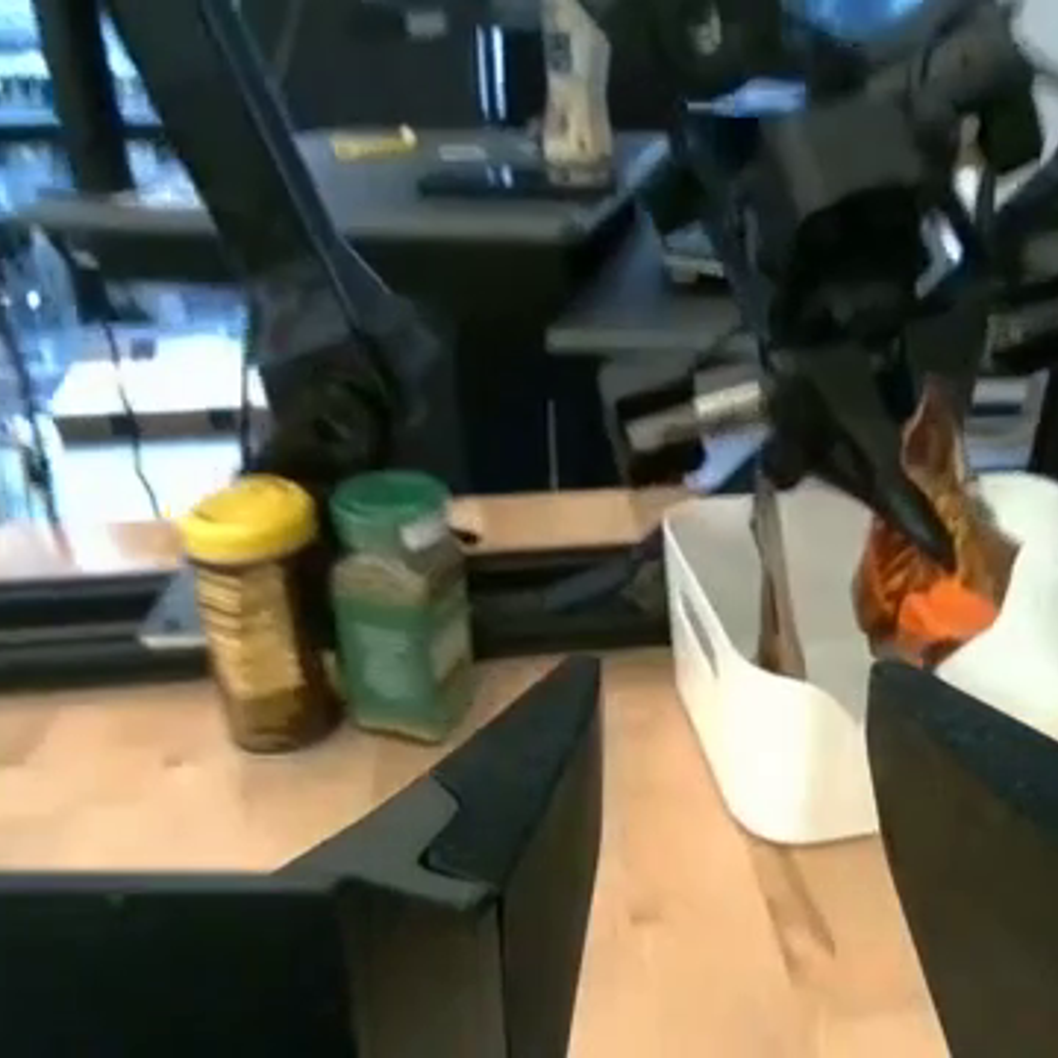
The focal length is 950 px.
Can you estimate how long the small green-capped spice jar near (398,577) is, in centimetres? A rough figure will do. 11cm
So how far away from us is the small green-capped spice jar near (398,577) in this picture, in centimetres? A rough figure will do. 37cm
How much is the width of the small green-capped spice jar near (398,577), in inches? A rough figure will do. 2in
